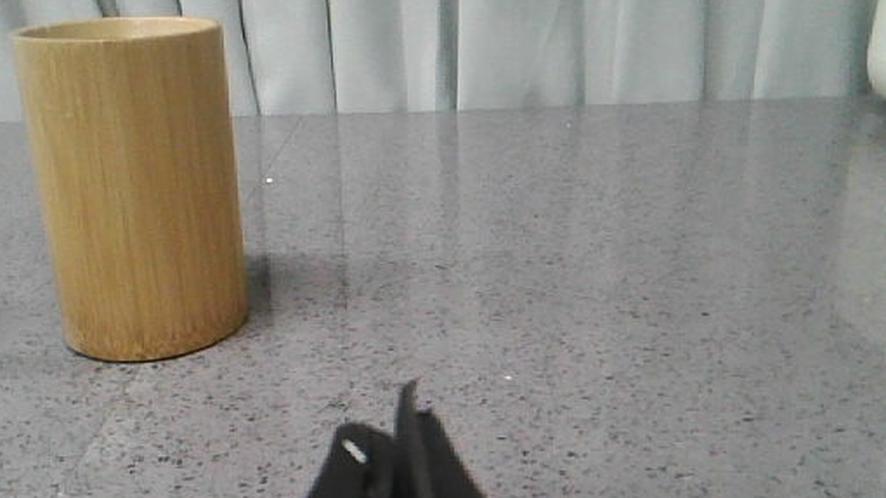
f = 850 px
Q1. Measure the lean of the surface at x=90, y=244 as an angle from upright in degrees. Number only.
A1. 0

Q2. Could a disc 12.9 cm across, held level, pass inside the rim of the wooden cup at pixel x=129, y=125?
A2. Nope

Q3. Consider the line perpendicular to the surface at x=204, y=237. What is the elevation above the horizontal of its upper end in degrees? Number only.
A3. 3

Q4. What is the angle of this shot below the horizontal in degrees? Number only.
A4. 22

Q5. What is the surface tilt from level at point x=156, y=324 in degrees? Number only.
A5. 89

